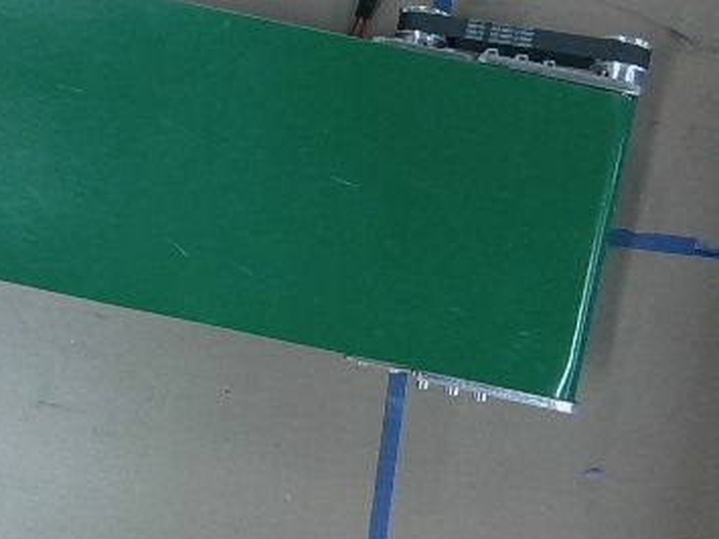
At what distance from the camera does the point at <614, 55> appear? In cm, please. The point at <614, 55> lies at roughly 45.9 centimeters from the camera.
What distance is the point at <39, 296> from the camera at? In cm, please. From the viewpoint of this photo, the point at <39, 296> is 50.9 centimeters away.
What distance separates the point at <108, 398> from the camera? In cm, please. The estimated depth of the point at <108, 398> from the camera is 51.5 centimeters.
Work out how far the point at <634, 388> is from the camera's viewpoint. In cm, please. The point at <634, 388> appears at a camera distance of 53.8 centimeters.
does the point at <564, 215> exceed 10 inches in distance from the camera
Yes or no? yes
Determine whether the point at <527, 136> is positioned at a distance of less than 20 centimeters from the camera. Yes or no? no
